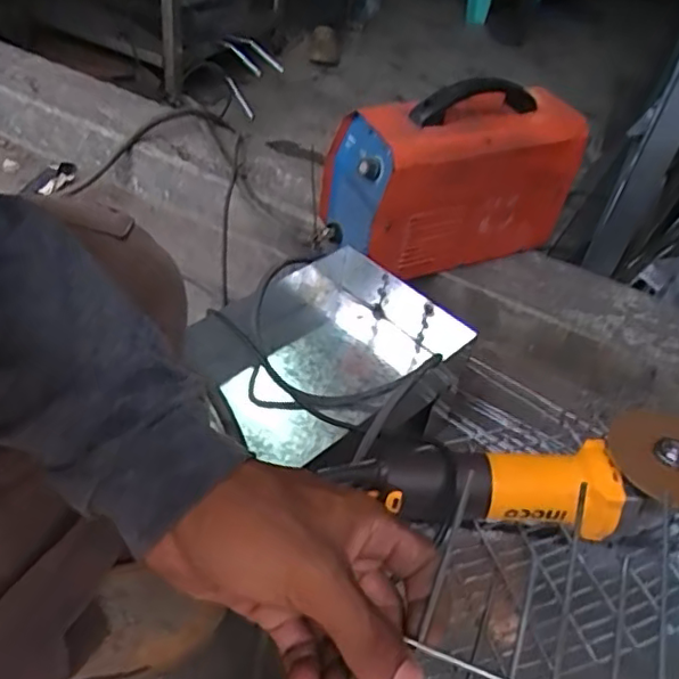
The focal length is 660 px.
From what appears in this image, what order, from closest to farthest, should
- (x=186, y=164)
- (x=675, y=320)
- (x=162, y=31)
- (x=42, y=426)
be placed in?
(x=42, y=426), (x=675, y=320), (x=186, y=164), (x=162, y=31)

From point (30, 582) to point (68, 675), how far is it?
14.2 cm

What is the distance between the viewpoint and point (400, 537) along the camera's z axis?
0.973 ft

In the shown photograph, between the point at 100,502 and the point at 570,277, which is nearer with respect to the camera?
the point at 100,502

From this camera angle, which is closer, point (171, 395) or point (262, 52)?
point (171, 395)

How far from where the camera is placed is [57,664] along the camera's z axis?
0.529 metres

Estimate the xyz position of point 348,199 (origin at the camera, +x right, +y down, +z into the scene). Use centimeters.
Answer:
(1.1, -18.7, 88.2)

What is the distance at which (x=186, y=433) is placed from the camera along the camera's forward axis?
10.48 inches

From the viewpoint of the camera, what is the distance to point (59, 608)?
49.0cm

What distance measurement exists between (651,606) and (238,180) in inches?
31.68

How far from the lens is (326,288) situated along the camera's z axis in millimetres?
891

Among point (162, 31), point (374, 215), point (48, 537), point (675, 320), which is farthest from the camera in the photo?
point (162, 31)

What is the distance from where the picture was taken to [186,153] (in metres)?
1.086

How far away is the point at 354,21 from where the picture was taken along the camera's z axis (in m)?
2.671

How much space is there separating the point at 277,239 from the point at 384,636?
85.6 cm

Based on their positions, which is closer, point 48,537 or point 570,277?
point 48,537

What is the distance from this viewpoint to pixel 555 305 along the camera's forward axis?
2.943ft

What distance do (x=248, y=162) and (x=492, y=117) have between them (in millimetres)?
448

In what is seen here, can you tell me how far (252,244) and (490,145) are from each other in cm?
43.0

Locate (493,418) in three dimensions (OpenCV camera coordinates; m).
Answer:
(0.208, 0.107, 0.887)

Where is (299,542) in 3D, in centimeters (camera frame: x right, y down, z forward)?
(-1.6, 7.8, 25.3)

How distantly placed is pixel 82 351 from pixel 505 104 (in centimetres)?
70.9

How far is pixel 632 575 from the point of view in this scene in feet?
1.851
